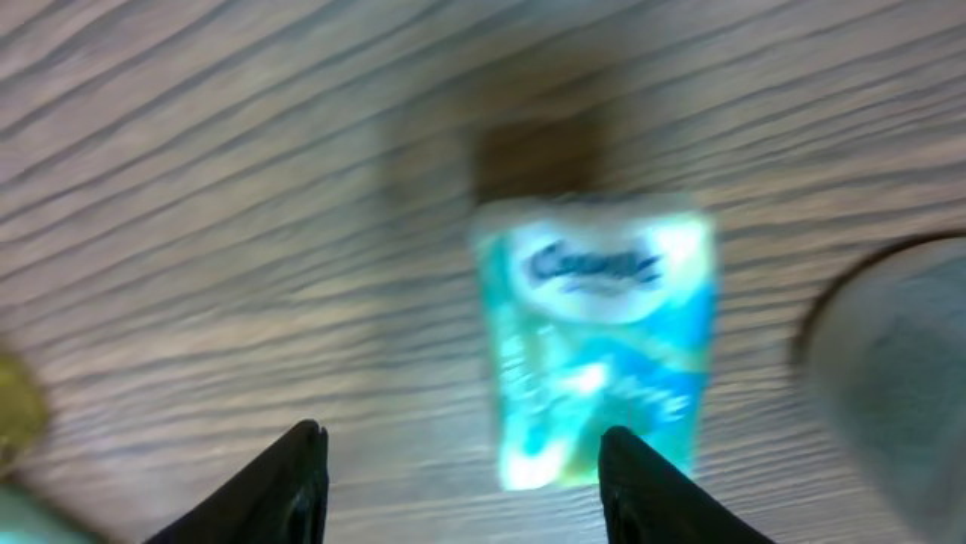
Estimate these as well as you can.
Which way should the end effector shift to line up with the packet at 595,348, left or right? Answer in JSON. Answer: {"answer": "right"}
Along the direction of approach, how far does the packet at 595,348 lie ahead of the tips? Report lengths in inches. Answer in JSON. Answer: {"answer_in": 0.8}
